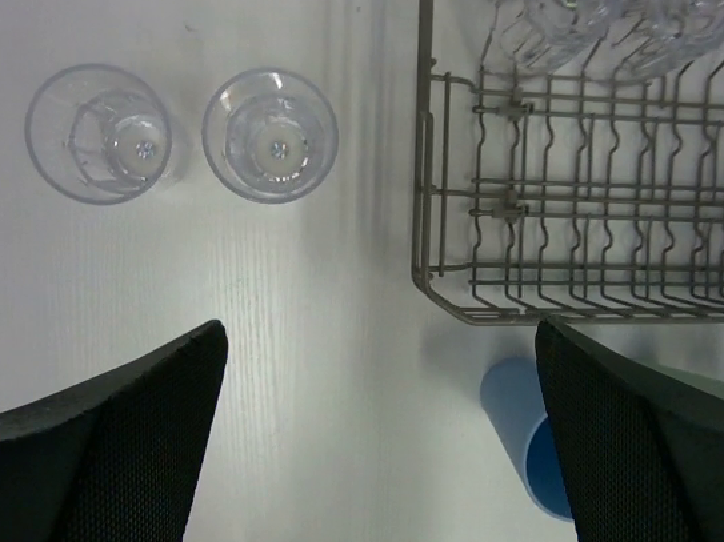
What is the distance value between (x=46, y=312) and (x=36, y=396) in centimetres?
6.7

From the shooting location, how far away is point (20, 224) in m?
0.40

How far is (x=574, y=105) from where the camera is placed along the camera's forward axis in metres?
0.42

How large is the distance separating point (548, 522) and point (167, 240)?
413mm

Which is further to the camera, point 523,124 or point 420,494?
point 420,494

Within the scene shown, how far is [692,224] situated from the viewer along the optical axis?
445 millimetres

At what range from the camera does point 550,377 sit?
0.13m

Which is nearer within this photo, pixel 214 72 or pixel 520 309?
pixel 214 72

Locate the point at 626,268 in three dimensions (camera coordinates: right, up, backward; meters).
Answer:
(0.227, 0.002, -0.440)

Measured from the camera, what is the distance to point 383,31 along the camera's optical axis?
1.335ft

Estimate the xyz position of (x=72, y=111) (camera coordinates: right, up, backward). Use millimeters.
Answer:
(-216, 120, -394)

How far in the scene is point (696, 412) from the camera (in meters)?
0.08

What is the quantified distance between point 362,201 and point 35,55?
0.26 metres

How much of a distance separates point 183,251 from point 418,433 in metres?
0.25

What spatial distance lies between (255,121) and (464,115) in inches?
6.53

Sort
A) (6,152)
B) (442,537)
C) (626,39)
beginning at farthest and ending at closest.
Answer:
(442,537), (626,39), (6,152)

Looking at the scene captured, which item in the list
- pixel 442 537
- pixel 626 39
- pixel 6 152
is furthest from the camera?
pixel 442 537

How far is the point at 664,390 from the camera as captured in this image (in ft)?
0.29

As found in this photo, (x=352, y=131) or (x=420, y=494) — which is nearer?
(x=352, y=131)

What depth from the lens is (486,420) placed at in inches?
17.76

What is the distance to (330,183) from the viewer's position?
0.42 m

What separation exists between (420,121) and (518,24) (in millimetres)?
104

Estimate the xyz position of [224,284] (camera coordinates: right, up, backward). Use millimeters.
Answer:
(-109, -10, -419)
